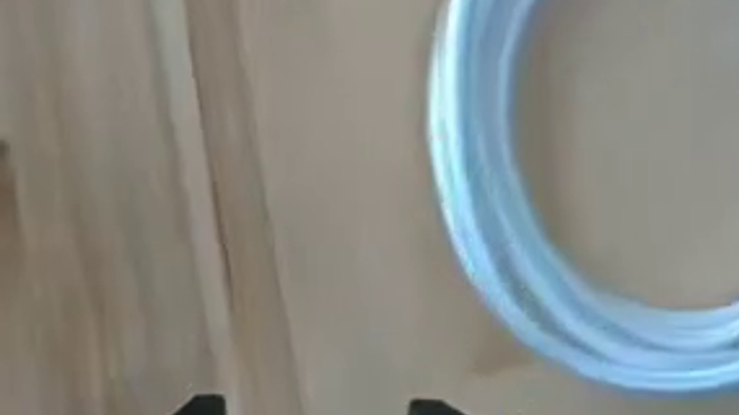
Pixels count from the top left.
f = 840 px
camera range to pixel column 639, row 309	24.9 cm
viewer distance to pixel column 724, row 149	25.8 cm
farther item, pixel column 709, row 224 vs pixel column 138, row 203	pixel column 709, row 224
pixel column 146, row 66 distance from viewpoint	19.9 cm
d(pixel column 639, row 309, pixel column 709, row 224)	3.3 cm
